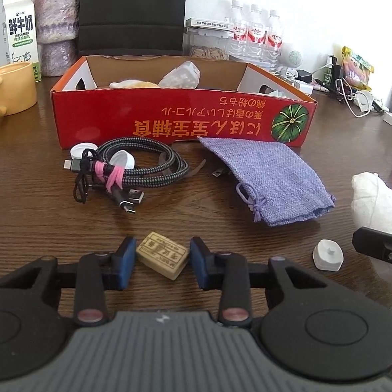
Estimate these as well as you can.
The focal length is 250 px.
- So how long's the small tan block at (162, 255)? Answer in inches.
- approximately 1.3 inches
